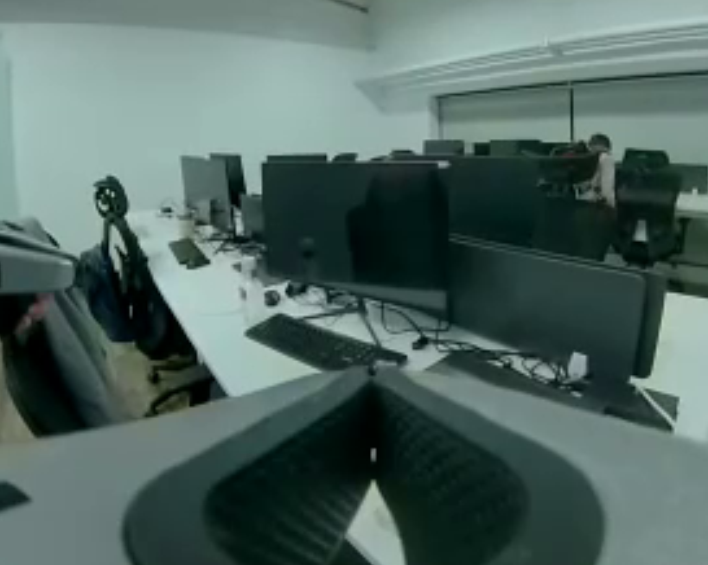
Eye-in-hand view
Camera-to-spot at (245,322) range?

Roughly 1.17 m from the viewpoint.

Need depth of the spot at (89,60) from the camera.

It's roughly 2.97 m from the lens.

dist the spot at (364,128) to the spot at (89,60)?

roughly 3.47 m

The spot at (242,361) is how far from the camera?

Its depth is about 1.00 m.

